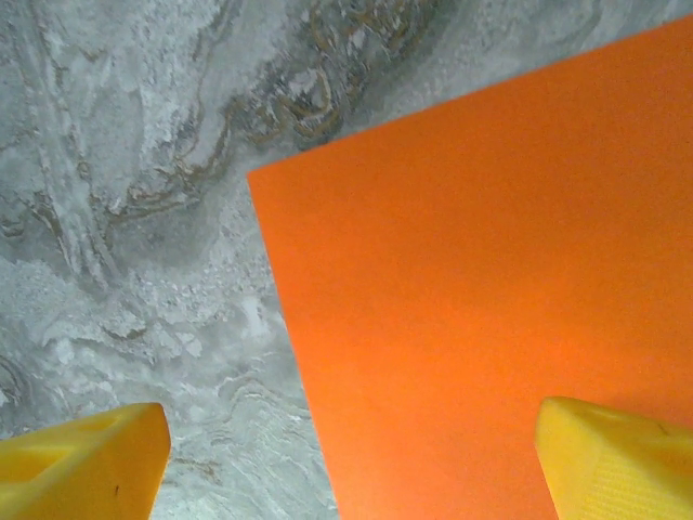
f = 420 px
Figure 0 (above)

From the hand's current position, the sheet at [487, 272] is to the right.
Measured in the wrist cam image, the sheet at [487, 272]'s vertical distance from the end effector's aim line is 0.7 in up.
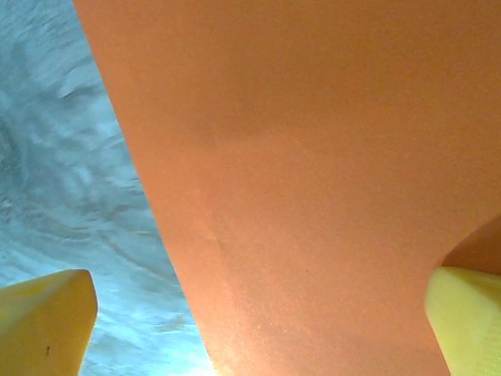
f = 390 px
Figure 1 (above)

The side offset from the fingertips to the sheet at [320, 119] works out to 0.5 in to the right.
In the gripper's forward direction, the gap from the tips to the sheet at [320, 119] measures 0.6 in.
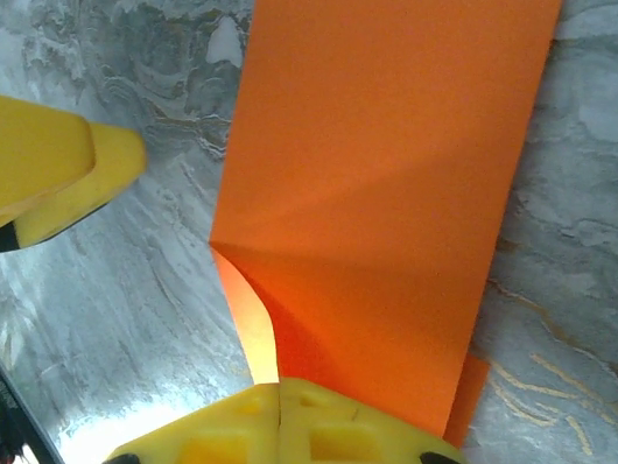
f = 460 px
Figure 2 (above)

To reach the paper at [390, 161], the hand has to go right.
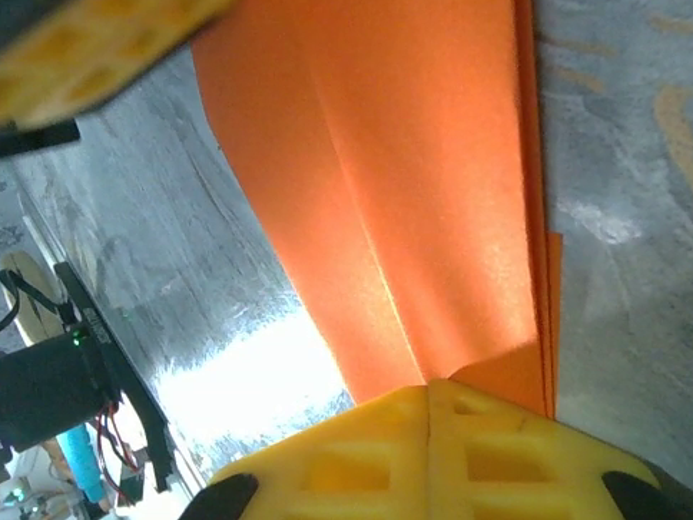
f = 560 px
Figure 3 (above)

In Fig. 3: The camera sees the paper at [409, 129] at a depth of 3.1 in.
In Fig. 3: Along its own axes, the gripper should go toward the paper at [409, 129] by 0.1 in to the left and 1.9 in up.
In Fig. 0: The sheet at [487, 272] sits 4.8 in from the camera.
